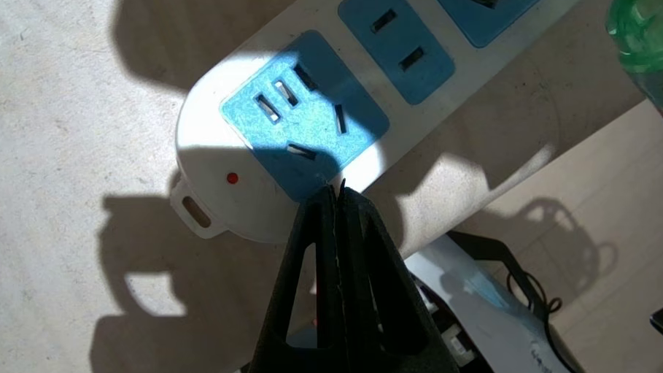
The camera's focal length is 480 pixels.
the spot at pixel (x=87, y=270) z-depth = 151 millimetres
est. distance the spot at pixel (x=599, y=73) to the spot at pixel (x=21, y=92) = 196 millimetres
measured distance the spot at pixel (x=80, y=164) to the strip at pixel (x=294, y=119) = 73 millimetres
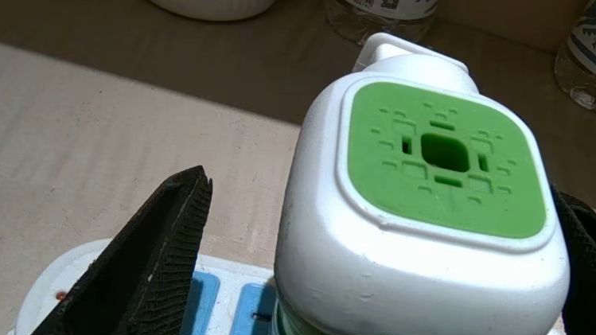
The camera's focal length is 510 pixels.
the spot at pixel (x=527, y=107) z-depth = 308 millimetres
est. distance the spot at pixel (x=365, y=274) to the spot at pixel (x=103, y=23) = 267 millimetres
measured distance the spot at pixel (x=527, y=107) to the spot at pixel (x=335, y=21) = 129 millimetres
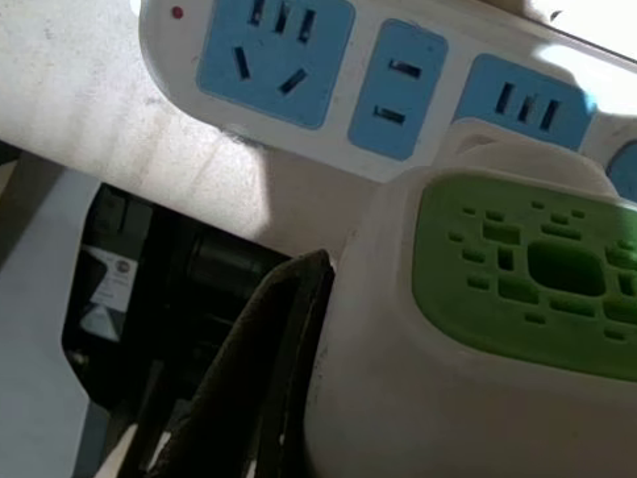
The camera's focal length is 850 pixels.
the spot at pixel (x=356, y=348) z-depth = 84 millimetres
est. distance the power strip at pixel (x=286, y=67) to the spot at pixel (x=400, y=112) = 32 millimetres
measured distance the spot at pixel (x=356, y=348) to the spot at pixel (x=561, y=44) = 171 millimetres
